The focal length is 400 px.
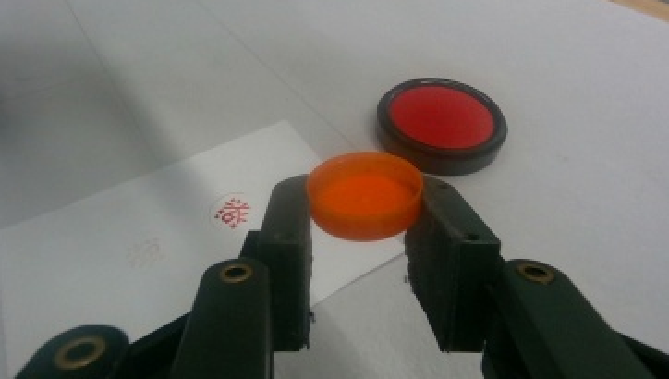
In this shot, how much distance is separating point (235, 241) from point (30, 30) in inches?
10.11

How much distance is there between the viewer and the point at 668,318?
0.157 metres

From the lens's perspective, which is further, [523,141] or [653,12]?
[653,12]

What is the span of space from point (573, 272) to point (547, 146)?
0.260 ft

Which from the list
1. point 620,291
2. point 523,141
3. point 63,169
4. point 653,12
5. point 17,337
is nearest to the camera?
point 17,337

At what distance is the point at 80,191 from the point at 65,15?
199mm

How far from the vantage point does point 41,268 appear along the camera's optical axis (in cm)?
16.2

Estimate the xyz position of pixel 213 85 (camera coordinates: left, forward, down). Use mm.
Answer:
(76, 251, -65)

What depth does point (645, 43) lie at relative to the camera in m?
0.300

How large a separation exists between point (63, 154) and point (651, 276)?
28.2 centimetres

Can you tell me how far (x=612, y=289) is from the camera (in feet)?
0.539

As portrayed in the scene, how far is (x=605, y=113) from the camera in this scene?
0.794ft

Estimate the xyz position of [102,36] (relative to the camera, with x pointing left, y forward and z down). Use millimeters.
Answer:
(170, 287, -112)

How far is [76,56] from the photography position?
0.879 feet

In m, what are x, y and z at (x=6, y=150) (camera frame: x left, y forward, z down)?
(0.174, 0.207, -0.021)

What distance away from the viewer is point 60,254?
0.167m

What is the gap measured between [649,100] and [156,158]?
11.62 inches

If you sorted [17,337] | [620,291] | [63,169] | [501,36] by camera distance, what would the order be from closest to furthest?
[17,337] → [620,291] → [63,169] → [501,36]

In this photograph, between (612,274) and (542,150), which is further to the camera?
(542,150)

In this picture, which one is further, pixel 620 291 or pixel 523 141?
pixel 523 141

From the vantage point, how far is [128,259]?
16.6 centimetres

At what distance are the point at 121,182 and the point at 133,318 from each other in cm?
7.5

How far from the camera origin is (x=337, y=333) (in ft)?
0.487
